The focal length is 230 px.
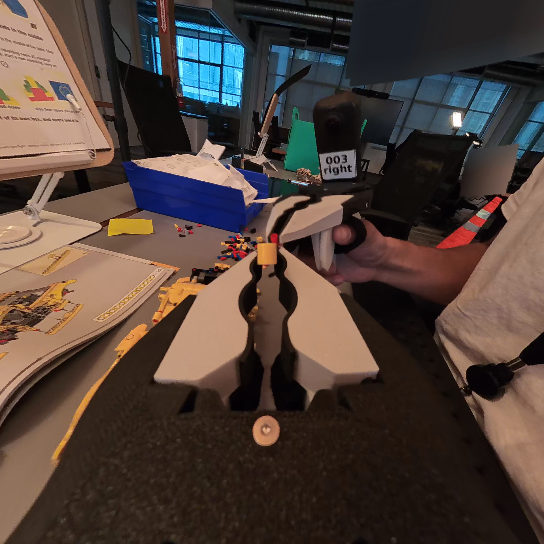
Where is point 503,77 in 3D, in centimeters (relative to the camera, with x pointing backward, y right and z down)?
(-482.9, 490.7, -411.5)

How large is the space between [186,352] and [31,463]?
202mm

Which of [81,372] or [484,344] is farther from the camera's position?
[484,344]

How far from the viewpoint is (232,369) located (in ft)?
0.22

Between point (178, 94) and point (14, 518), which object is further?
point (178, 94)

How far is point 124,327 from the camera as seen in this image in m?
0.27

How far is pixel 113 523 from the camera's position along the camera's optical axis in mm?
38

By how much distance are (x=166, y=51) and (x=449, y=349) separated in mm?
4809

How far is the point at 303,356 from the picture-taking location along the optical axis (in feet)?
0.23

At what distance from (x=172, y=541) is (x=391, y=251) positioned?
0.31 metres

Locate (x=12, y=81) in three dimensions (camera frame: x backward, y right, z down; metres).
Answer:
(-0.294, -0.335, -0.246)

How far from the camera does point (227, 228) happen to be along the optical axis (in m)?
0.53

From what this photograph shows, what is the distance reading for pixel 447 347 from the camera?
0.993 feet

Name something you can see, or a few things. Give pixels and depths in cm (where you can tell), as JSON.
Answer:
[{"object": "red pin", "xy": [273, 238]}, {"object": "long yellow holed beam", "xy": [266, 254], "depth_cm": 11.1}, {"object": "blue bin", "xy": [191, 197], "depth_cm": 50.5}]

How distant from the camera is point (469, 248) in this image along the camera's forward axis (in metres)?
0.35

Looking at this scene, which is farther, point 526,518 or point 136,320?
point 136,320

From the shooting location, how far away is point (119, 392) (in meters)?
0.06

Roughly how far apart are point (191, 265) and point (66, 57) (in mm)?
378
